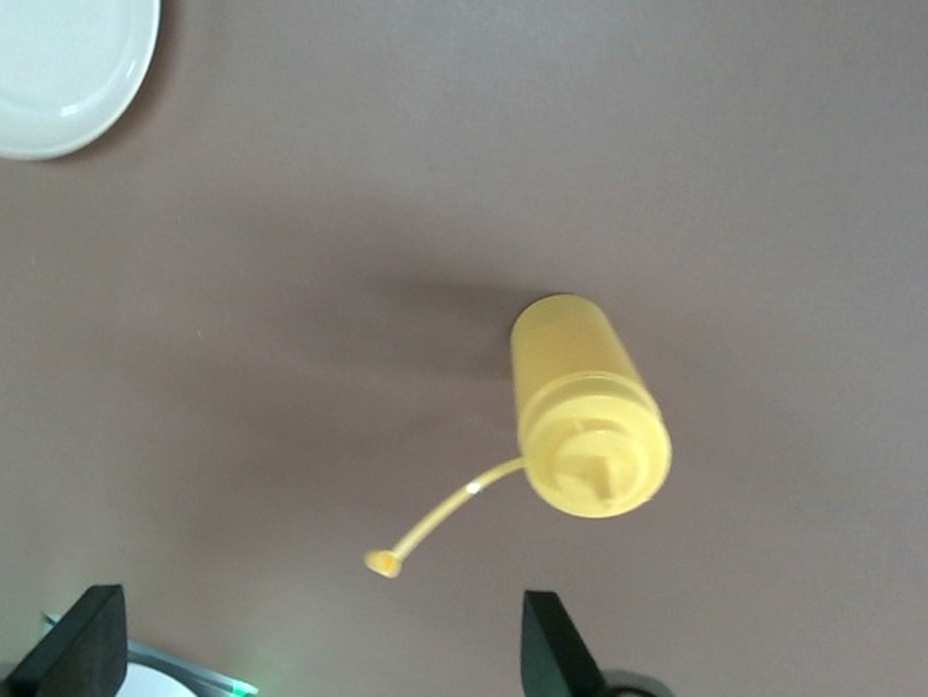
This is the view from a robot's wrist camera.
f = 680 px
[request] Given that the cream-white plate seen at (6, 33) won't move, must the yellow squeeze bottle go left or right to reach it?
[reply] left
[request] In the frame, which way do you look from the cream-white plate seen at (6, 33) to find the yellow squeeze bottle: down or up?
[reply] down
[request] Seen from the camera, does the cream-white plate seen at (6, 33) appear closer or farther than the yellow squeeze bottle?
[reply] farther
